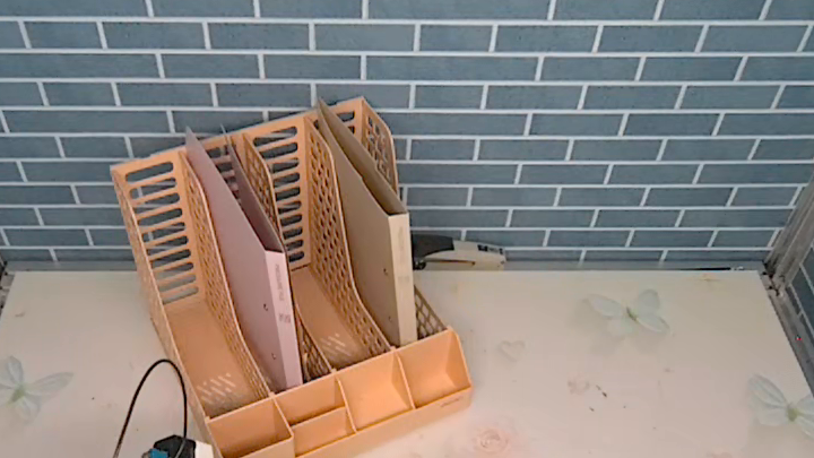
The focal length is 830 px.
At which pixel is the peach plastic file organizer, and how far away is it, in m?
(276, 256), 0.824 m
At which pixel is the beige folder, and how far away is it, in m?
(384, 222), 0.868 m
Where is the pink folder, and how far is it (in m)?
(258, 268), 0.834 m
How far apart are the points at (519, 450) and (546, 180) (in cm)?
38.3
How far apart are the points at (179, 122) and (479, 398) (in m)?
0.53
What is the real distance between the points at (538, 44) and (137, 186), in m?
0.51
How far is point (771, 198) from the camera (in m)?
1.18
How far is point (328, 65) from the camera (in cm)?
101.6
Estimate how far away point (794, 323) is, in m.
1.24
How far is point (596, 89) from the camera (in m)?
1.04
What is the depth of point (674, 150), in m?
1.12
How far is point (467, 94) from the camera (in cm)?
104.8
